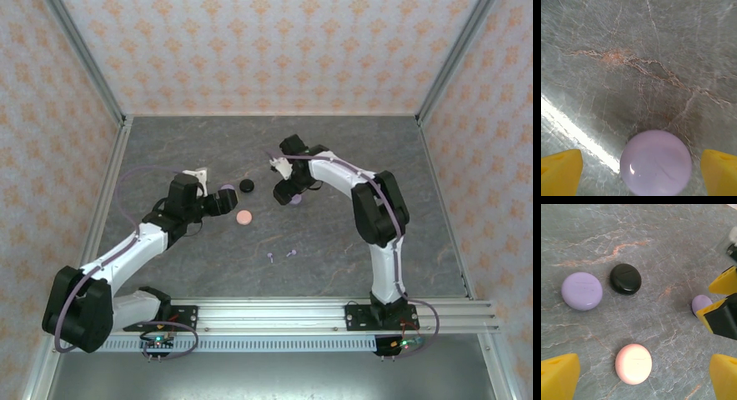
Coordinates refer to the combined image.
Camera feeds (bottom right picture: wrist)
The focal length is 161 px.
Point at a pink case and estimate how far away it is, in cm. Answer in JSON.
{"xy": [633, 363], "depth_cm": 19.9}
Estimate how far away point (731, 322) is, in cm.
20.9
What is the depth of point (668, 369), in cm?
24.3
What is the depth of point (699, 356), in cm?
28.1
